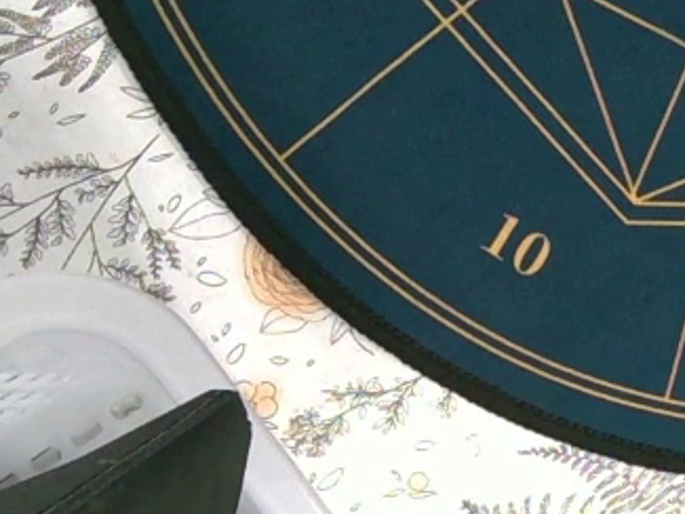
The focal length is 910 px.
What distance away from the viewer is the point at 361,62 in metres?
0.321

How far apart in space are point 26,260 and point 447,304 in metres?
0.143

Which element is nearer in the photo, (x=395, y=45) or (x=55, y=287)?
(x=55, y=287)

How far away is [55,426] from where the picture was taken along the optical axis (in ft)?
1.071

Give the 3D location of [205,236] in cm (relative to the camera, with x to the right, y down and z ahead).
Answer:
(-4.5, -0.7, 33.0)

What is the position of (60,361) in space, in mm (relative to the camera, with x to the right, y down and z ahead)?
(-87, 34, 310)

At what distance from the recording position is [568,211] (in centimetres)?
32.6

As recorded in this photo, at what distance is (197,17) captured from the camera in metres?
0.319

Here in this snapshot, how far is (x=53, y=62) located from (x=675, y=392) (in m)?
0.249

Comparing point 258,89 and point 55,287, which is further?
point 258,89

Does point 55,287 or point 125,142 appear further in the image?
point 125,142

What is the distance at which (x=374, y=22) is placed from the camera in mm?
320

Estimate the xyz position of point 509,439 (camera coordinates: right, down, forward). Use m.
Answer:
(0.063, 0.069, 0.337)

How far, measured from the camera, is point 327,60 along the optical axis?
32.1 centimetres

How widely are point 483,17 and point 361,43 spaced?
0.144ft

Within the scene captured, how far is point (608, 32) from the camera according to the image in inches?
12.62

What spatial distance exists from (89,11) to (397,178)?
11.5 centimetres

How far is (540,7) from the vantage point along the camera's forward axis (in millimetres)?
320

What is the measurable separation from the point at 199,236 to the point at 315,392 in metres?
0.068

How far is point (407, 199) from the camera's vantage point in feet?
1.067

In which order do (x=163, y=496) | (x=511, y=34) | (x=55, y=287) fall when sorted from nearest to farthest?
(x=163, y=496)
(x=55, y=287)
(x=511, y=34)

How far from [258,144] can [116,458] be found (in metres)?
0.218

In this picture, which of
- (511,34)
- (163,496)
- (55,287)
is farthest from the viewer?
(511,34)
